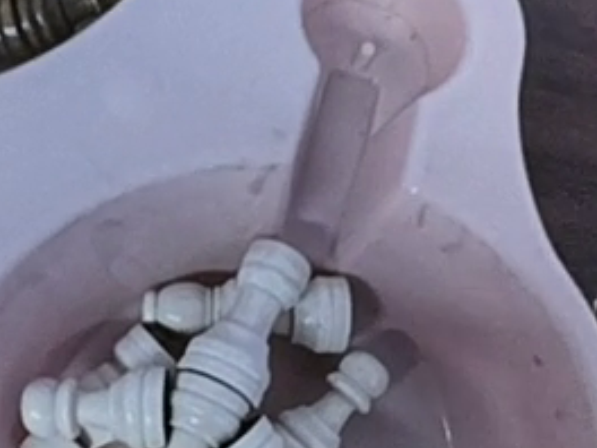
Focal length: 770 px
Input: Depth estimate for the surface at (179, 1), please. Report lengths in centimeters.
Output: 13.5 centimeters
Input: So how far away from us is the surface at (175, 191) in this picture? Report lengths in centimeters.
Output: 13.1 centimeters
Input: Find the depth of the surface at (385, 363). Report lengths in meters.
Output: 0.170 meters
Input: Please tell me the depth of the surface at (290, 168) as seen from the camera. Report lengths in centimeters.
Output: 13.6 centimeters
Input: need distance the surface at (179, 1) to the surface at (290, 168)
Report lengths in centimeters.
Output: 3.7 centimeters
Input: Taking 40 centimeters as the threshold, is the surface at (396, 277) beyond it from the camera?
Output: no
